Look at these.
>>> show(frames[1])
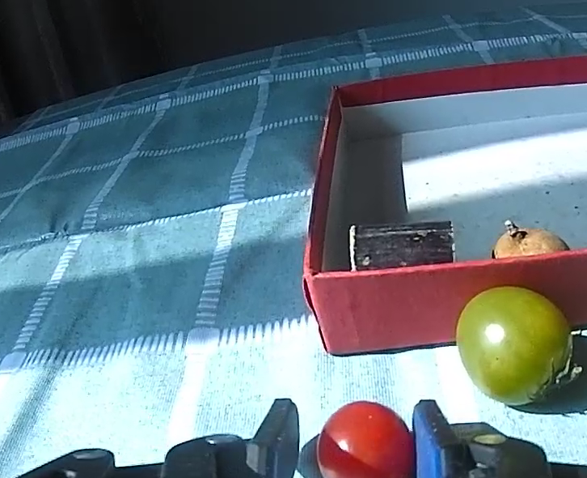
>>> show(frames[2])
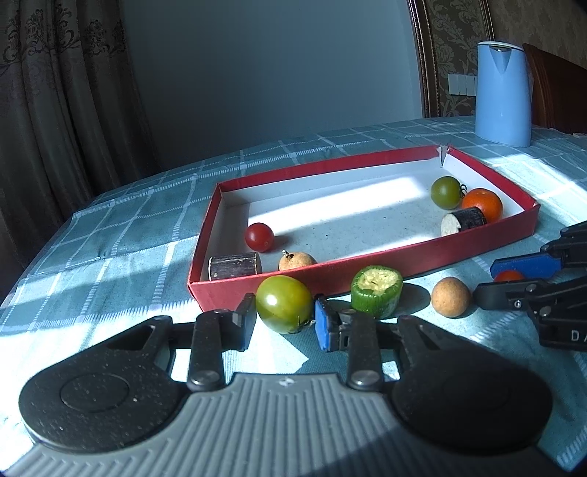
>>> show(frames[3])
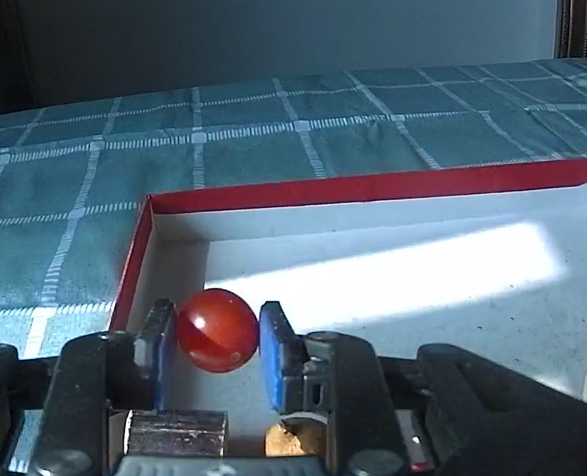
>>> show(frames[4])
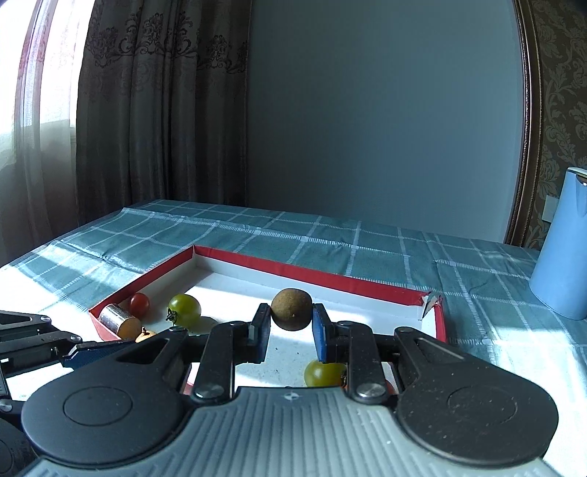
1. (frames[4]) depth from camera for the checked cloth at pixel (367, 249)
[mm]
approx. 458 mm
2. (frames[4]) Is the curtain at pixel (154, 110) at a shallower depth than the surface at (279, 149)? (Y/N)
Y
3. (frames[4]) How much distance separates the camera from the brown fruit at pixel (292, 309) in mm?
approx. 131 mm
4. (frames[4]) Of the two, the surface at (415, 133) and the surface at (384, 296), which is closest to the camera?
the surface at (384, 296)
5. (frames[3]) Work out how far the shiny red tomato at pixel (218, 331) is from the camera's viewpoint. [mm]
approx. 139 mm
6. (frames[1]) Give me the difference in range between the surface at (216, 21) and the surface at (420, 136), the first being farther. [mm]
approx. 901 mm
